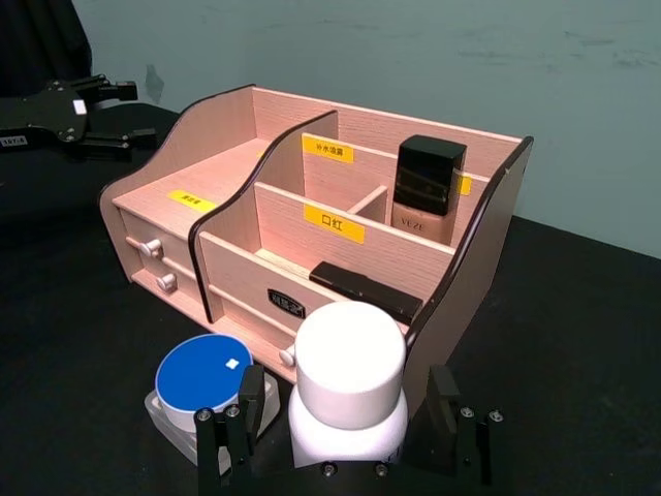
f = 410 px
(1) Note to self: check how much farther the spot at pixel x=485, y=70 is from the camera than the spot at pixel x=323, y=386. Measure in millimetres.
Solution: Depth-wise, the spot at pixel x=485, y=70 exceeds the spot at pixel x=323, y=386 by 305 millimetres.
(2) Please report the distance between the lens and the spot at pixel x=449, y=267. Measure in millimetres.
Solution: The range from the camera to the spot at pixel x=449, y=267 is 219 millimetres.
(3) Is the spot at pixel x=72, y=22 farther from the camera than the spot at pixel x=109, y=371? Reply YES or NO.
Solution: YES
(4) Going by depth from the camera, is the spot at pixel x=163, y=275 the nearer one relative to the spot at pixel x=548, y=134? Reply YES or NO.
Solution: YES
